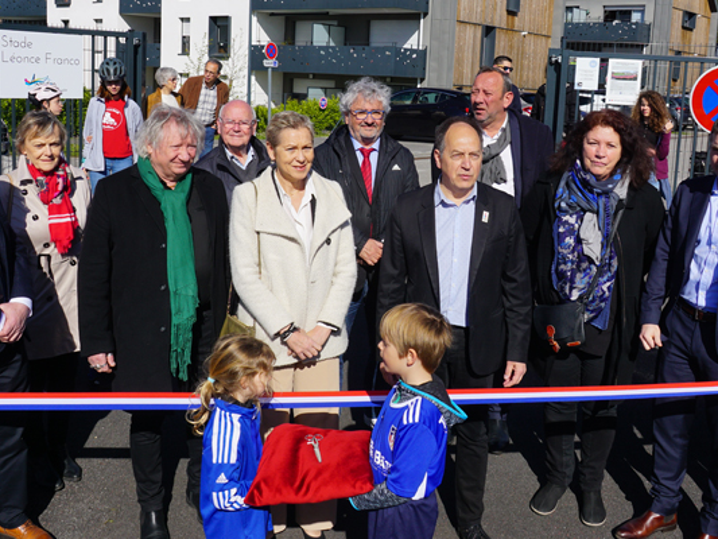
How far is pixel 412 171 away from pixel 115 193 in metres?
2.04

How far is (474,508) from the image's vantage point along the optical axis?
12.6 feet

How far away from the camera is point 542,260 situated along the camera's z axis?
162 inches

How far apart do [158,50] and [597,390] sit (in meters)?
39.4

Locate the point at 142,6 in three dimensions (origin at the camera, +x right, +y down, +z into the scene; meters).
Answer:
(-10.54, -12.80, 39.46)

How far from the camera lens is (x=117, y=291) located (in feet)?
12.1

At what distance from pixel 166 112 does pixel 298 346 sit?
1.24 meters

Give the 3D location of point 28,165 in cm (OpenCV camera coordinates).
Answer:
(-170, -54, 419)

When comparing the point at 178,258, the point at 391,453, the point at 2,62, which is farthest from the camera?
the point at 2,62

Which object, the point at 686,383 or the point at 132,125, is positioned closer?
the point at 686,383

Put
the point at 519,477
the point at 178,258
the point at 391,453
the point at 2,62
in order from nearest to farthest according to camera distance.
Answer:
the point at 391,453
the point at 178,258
the point at 519,477
the point at 2,62

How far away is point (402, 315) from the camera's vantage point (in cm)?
297

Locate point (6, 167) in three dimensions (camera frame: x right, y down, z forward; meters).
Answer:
(-4.04, -1.16, 9.30)

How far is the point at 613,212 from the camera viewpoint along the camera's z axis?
3.88 metres

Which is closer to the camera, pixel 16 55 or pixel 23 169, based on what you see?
pixel 23 169

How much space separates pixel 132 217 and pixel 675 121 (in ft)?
25.9

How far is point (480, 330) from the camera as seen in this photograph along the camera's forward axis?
379cm

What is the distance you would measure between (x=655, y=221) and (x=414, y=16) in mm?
31212

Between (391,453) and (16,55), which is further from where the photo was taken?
(16,55)

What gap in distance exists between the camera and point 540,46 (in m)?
39.1

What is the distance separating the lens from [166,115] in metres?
3.72

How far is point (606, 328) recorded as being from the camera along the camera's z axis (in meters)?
4.00

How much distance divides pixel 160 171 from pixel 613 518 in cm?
284
